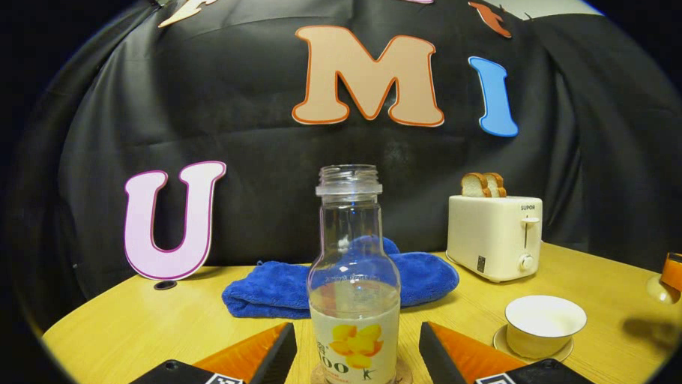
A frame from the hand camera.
pixel (x=480, y=176) or the folded blue towel at (x=270, y=291) in front = The folded blue towel at (x=270, y=291).
camera depth of pixel (x=170, y=255) = 0.40m.
pixel of the cream toaster = (x=495, y=236)
point-to-point distance pixel (x=395, y=332)–the white teacup at (x=545, y=323) = 0.15m.
